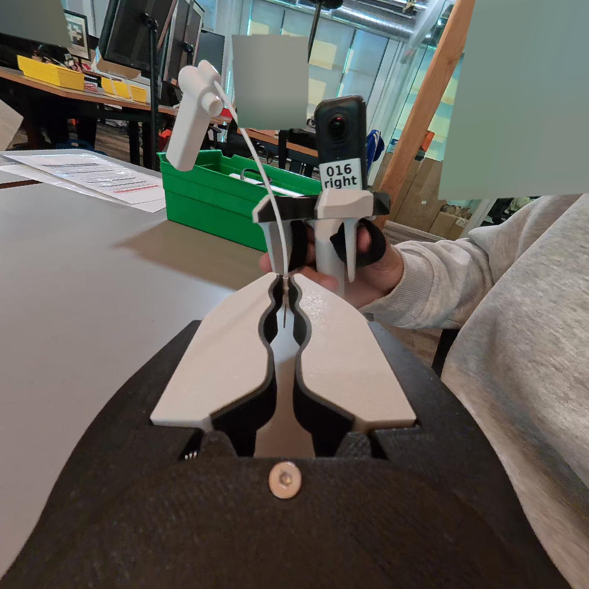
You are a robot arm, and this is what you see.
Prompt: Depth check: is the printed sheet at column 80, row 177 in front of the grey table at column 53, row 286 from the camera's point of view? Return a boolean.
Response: False

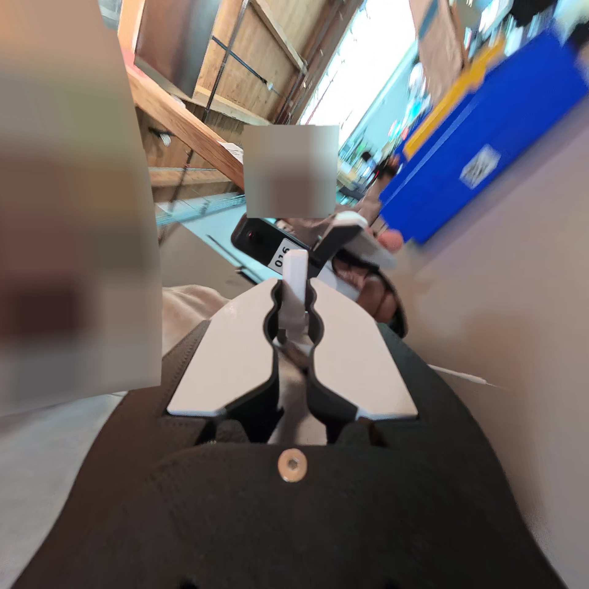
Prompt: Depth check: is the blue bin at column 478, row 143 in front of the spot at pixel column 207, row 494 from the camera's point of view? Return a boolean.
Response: False

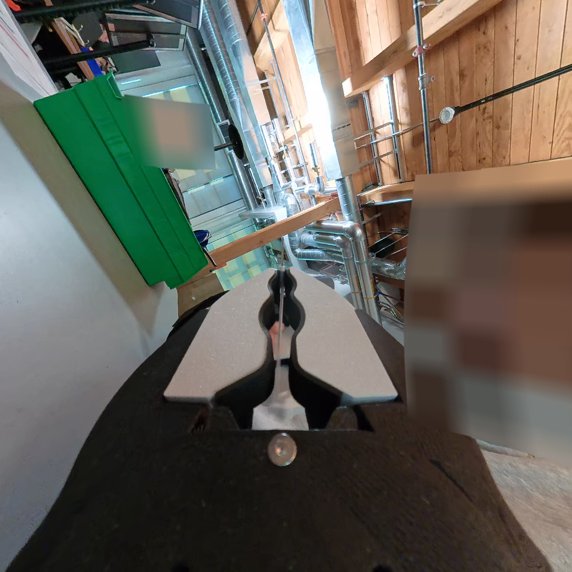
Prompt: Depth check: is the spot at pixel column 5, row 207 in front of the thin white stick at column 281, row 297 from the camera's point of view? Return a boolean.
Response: False

